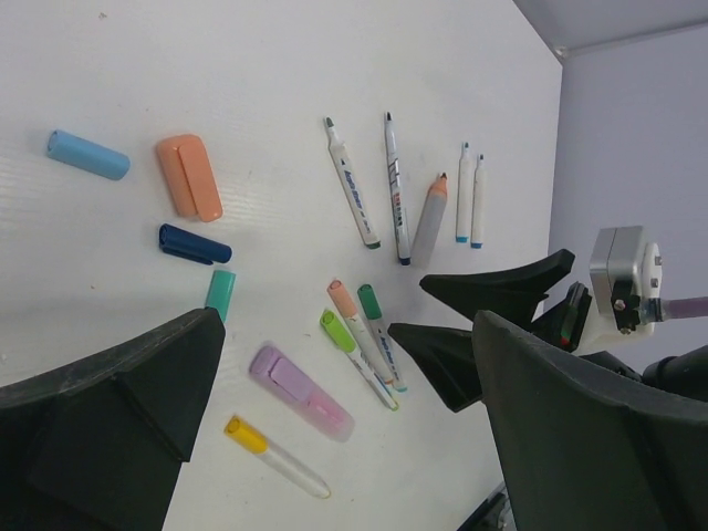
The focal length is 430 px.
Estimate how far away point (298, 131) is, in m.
0.295
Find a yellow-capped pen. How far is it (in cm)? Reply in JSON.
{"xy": [239, 430], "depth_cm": 26.8}
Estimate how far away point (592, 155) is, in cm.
76.6
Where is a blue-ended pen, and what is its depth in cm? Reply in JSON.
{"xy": [392, 155], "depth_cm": 37.2}
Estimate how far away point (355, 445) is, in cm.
37.5
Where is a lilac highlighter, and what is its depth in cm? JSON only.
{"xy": [273, 371], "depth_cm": 27.5}
